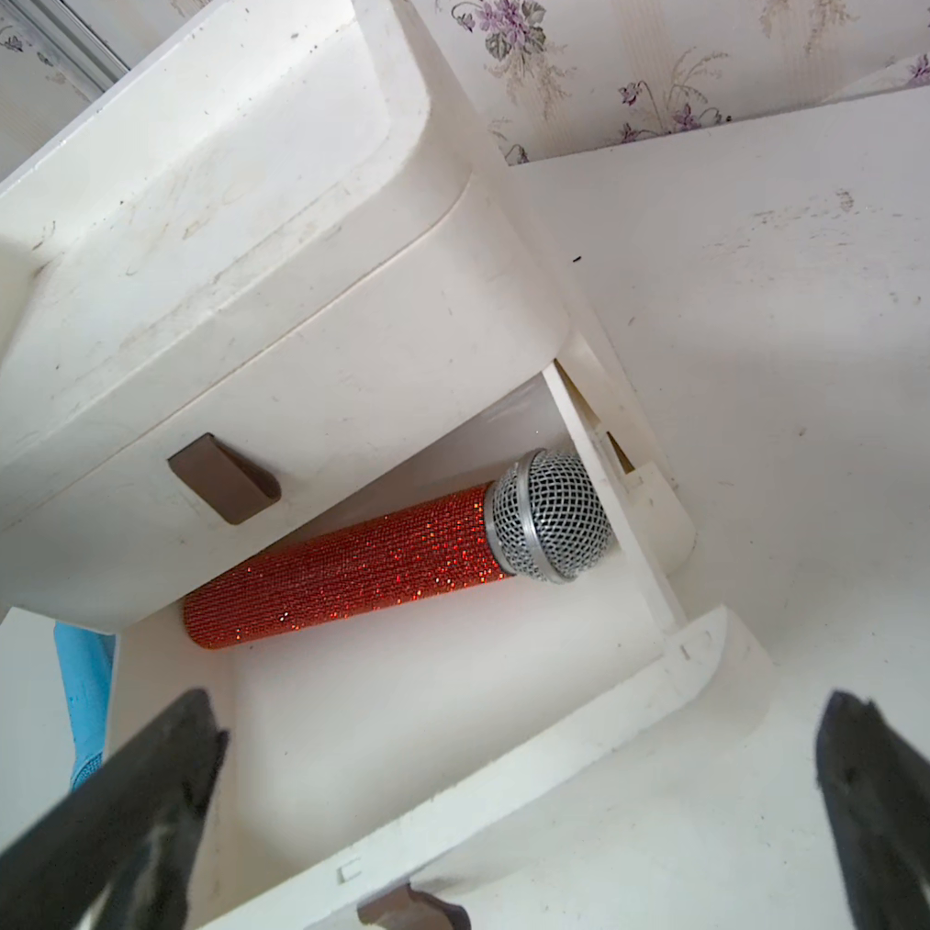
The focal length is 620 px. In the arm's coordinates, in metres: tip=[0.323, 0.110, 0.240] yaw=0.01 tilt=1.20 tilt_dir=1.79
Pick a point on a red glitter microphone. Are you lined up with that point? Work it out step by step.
Red glitter microphone: at (529, 526)
Going straight down, the gripper lands at: (776, 848)
Offset right in the picture ≈ -0.047 m
Offset up in the picture ≈ 0.087 m
Picture right, in the arm's axes = (cos(yaw), sin(yaw)) = (cos(0.01), sin(0.01)) = (1.000, 0.010)
Picture up, in the arm's axes = (-sin(yaw), cos(yaw)) = (-0.010, 1.000)
Move = offset right * picture right + offset up * picture up = -0.047 * (1.000, 0.010) + 0.087 * (-0.010, 1.000) = (-0.048, 0.087) m
Goal = tip + move = (0.323, 0.110) + (-0.048, 0.087) = (0.275, 0.197) m
Length of the move = sqrt((-0.048)^2 + 0.087^2) = 0.099 m
Lined up (within 0.02 m)? 0.099 >= 0.02, so no
